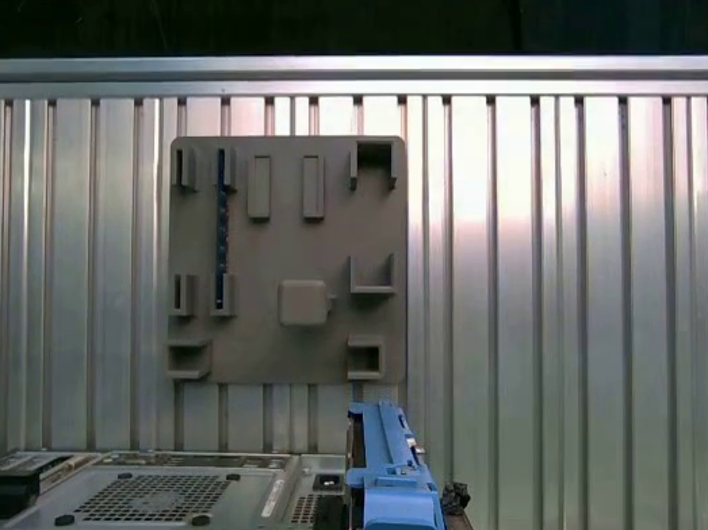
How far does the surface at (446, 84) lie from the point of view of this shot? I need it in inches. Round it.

It's 19 in away.

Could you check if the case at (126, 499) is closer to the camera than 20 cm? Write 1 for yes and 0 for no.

0

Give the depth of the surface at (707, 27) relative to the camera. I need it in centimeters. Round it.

Maybe 133 cm.

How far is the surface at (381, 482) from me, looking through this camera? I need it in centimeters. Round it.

Estimated at 14 cm.

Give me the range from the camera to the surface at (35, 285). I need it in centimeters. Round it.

48 cm or so.

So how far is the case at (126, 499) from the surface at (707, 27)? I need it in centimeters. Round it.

About 159 cm apart.

